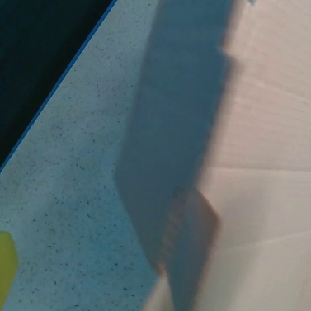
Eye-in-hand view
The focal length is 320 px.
Prompt: From the gripper's perspective, how far above or below its aim is the card near (299, 100) (cm)?
Response: 2.0 cm up

Prompt: How far ahead of the fingertips is the card near (299, 100), measured along the gripper's pointing direction (cm)?
Response: approx. 6.9 cm

Prompt: I'm aiming for the card near (299, 100): left or right from here?
Response: right

